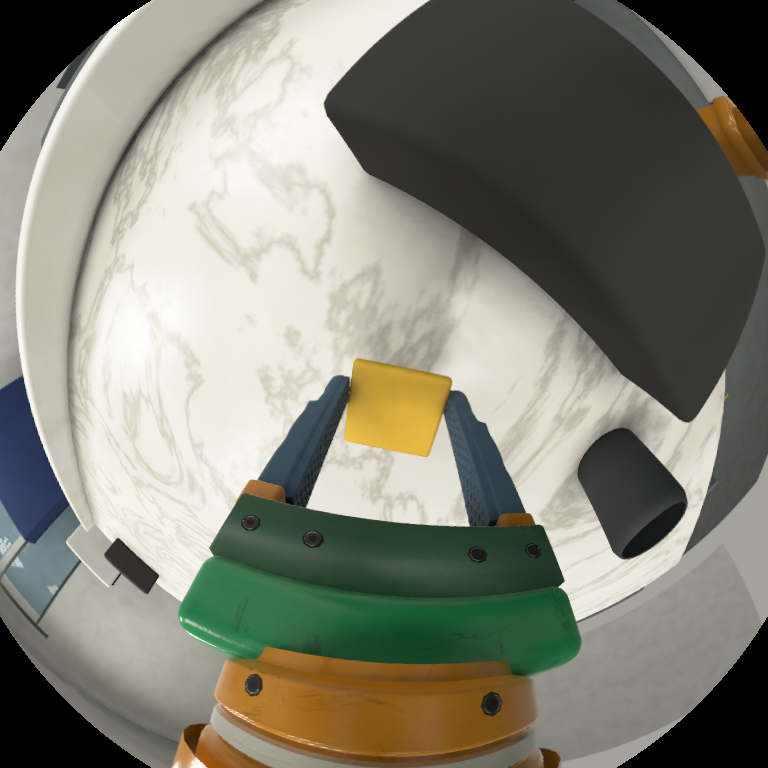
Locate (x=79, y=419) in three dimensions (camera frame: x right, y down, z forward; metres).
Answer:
(-0.804, 0.094, 0.379)

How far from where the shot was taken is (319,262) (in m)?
0.186

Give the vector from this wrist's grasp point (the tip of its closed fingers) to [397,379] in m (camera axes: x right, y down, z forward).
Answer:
(-0.001, -0.010, -0.011)

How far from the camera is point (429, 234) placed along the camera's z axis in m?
0.168

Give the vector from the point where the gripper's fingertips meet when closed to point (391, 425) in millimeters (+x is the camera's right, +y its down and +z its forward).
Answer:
(-4, 19, 2)

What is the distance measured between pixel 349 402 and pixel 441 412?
0.188ft

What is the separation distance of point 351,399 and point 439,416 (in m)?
0.055

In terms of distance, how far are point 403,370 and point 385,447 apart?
0.184 feet

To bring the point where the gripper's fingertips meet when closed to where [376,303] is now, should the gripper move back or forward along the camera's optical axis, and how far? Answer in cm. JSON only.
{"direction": "forward", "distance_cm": 2.6}

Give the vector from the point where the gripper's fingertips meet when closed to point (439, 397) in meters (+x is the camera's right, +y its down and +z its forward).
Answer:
(0.024, 0.001, -0.009)

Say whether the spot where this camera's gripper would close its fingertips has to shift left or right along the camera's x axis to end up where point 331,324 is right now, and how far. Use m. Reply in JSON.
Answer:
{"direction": "left", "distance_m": 0.050}

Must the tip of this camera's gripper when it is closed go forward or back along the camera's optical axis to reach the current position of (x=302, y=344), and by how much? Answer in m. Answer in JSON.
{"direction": "forward", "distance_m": 0.048}

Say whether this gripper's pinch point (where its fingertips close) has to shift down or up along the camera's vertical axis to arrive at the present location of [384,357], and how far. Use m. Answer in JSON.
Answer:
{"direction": "up", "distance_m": 0.028}

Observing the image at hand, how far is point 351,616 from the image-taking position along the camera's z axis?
35 mm

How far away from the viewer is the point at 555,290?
0.459 ft

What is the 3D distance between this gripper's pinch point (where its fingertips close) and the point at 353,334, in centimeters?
6.8

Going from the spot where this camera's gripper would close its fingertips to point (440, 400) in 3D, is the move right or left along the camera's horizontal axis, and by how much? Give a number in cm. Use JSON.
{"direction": "right", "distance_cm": 2.5}

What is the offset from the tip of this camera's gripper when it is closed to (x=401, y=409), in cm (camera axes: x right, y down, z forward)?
(0.2, 0.9, -0.3)

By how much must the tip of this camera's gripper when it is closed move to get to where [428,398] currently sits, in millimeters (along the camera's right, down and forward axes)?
(18, 2, -8)

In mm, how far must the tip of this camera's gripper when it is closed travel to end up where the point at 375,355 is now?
55
